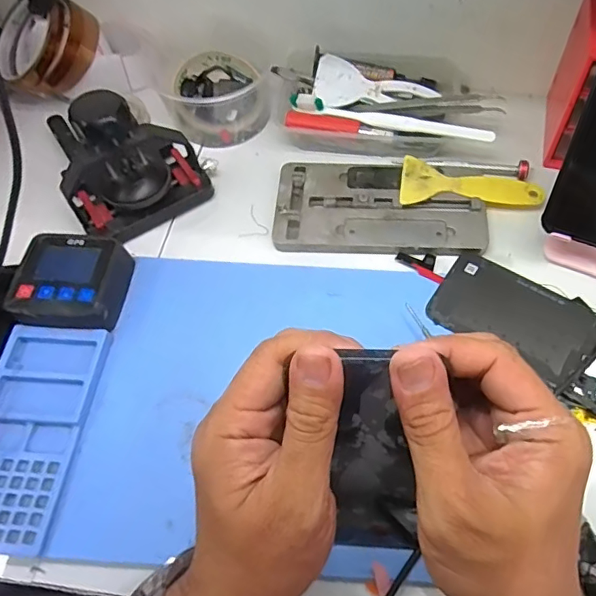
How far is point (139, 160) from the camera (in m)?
0.38
